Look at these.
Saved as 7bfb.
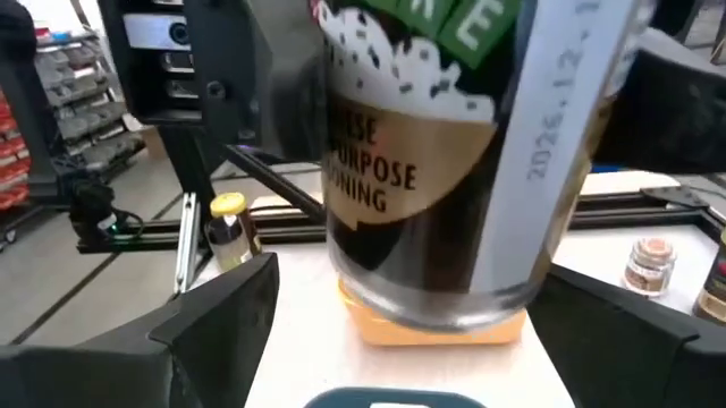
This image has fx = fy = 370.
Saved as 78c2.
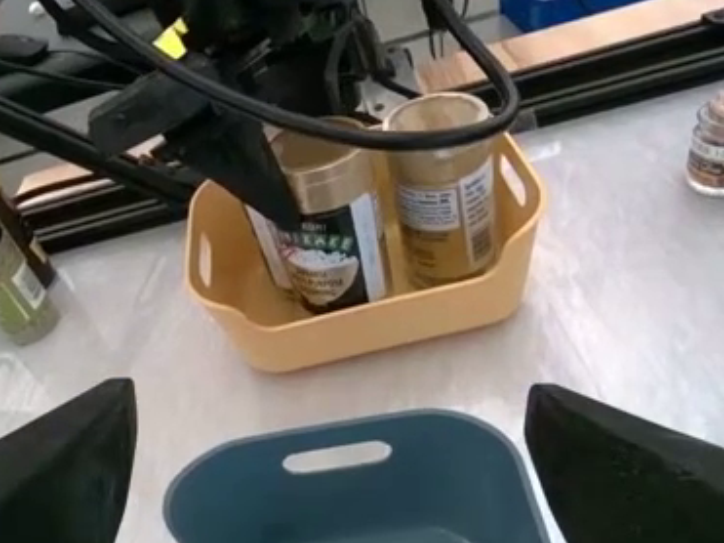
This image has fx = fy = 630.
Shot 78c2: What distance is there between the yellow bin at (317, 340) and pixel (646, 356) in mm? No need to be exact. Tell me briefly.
About 181 millimeters, straight-line.

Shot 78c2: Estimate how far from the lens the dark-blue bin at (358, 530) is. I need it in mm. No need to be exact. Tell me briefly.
Somewhere near 298 millimeters.

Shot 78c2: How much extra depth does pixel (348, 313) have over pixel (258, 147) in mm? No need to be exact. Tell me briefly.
By about 63 millimeters.

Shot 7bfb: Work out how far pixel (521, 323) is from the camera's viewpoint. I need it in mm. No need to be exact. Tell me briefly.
Approximately 367 millimeters.

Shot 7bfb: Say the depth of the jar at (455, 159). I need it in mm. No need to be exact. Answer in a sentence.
I'd say 58 millimeters.

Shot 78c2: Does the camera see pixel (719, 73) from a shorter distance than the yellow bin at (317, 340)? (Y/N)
N

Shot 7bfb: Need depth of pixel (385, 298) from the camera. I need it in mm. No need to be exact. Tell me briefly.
Looks like 77 millimeters.

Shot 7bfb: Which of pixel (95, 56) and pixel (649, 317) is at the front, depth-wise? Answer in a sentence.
I'd say pixel (649, 317).

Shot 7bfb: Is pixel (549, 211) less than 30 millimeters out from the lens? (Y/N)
N

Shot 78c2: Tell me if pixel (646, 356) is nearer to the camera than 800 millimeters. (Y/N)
Y

